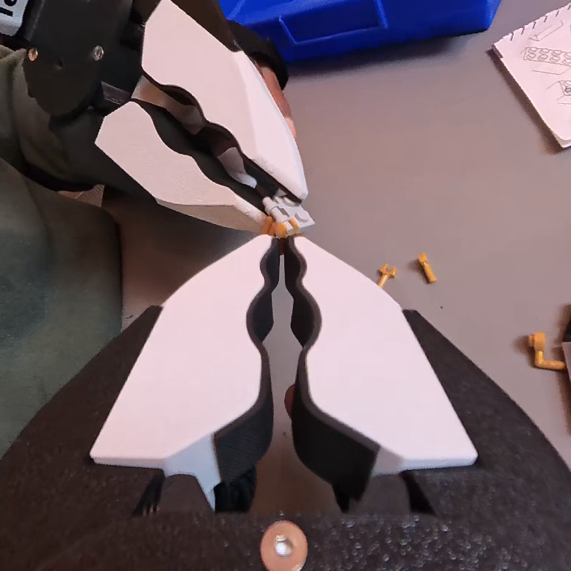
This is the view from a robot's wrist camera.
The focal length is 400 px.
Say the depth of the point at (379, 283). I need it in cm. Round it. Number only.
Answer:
20
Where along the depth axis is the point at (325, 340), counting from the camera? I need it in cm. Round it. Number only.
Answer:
9
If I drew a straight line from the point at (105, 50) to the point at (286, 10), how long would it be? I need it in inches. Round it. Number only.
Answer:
7
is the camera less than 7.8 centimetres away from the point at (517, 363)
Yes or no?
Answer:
no
